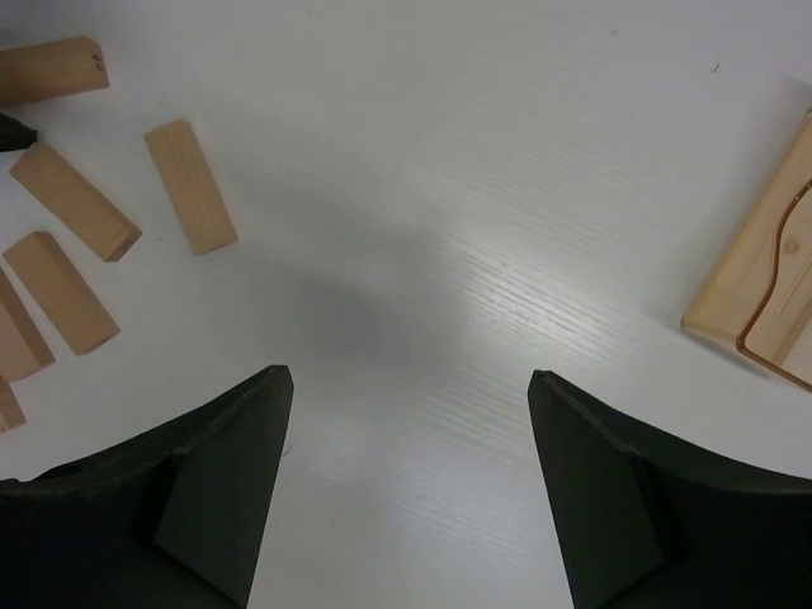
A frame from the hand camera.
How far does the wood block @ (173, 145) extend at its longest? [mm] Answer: 76
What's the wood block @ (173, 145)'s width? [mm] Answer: 27
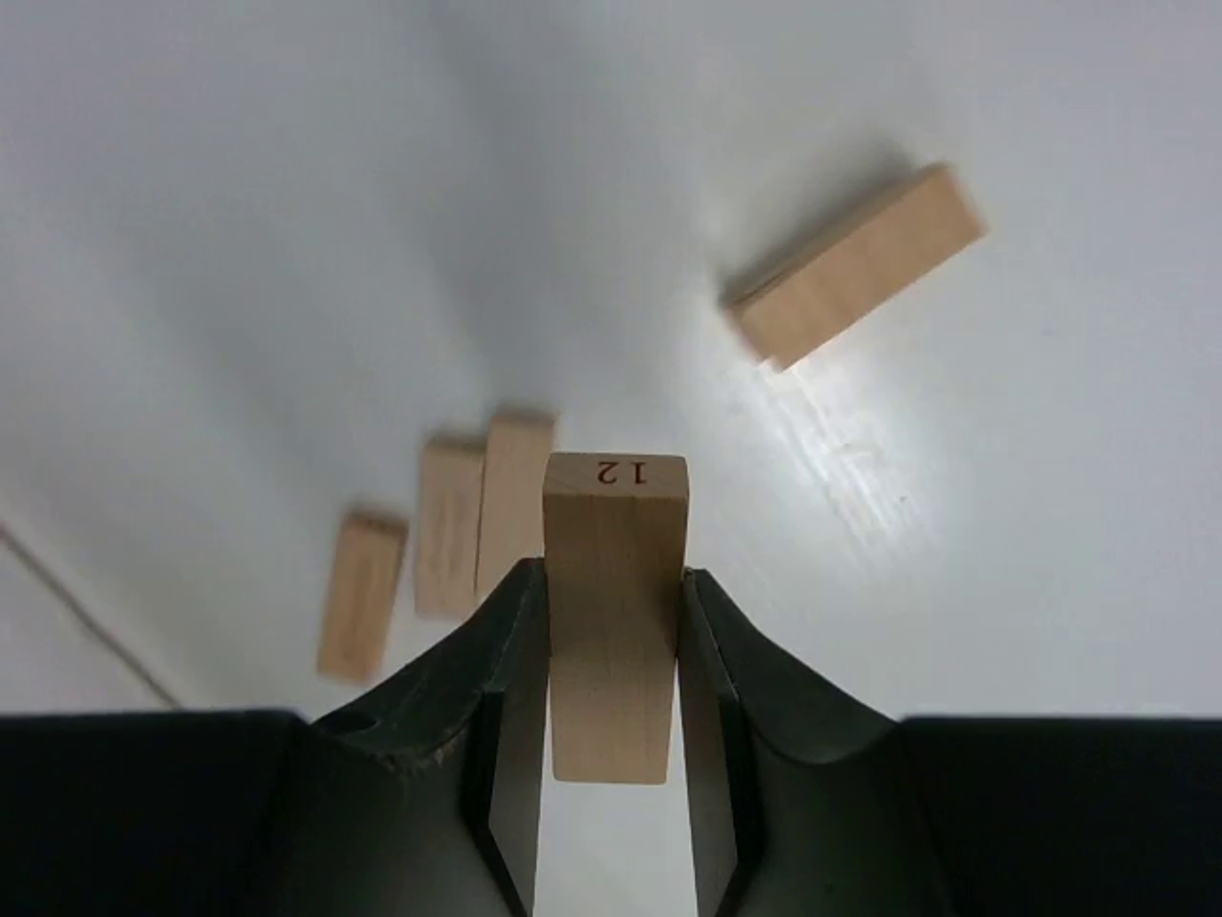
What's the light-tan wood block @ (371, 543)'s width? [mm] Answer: 26
